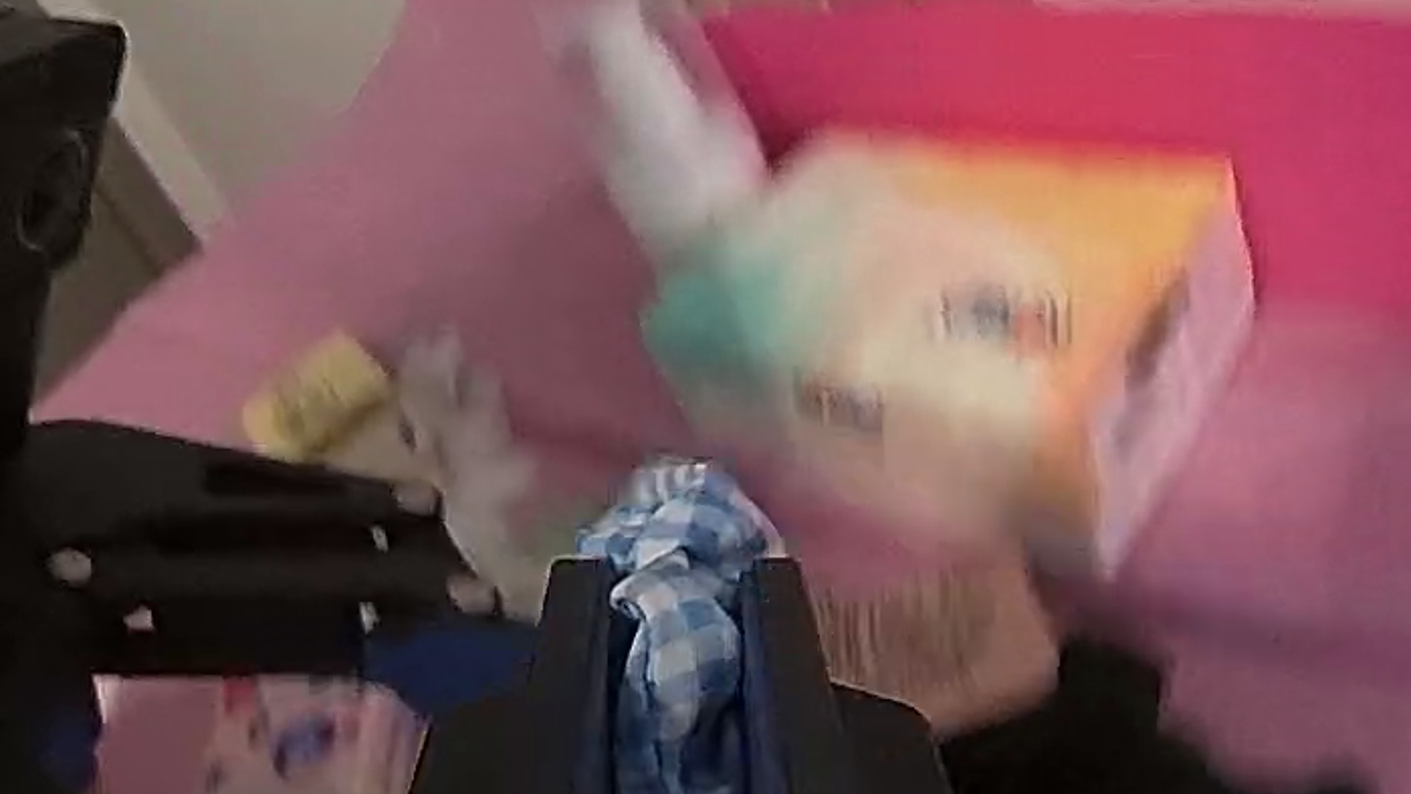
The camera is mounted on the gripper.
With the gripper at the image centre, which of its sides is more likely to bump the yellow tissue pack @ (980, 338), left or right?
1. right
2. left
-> 1. right
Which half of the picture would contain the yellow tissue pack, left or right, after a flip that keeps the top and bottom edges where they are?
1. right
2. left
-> 2. left
